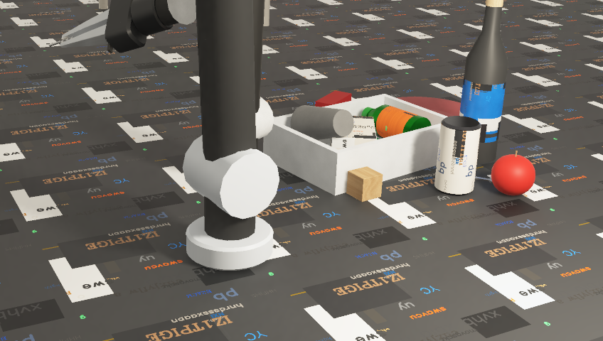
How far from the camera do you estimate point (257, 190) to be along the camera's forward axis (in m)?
1.141

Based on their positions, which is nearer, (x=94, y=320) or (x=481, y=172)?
(x=94, y=320)

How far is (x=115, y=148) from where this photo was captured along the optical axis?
1.569 m

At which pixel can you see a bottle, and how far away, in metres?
(395,120), 1.556 metres

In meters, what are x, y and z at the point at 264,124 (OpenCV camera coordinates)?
(-0.060, -0.075, 1.388)

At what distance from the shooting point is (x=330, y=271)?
1.172 metres

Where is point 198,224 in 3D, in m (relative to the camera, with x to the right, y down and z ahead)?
(-0.147, 0.077, 1.209)

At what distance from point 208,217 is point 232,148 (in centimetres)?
11.2

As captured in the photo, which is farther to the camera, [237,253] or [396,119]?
[396,119]

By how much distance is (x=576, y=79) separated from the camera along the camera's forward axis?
7.023 ft

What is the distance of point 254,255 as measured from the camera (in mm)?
1163

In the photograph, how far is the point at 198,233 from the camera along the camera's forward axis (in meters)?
1.185

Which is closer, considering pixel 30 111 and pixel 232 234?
pixel 232 234

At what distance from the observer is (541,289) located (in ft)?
3.768

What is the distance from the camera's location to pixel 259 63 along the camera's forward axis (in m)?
1.345

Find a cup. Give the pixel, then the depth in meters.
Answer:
(322, 122), 1.464 meters

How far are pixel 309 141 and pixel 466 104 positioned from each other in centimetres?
31.8

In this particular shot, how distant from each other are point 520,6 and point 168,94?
5.268 ft

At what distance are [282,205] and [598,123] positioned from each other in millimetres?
823
